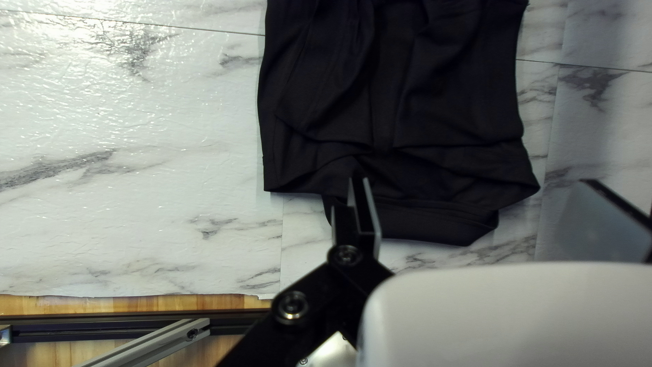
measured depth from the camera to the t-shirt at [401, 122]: 36.8 cm
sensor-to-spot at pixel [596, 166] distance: 43.2 cm
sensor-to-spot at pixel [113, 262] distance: 36.6 cm
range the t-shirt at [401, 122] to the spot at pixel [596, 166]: 26.2 cm
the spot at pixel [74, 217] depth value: 35.5 cm
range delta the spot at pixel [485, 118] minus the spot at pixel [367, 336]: 30.9 cm
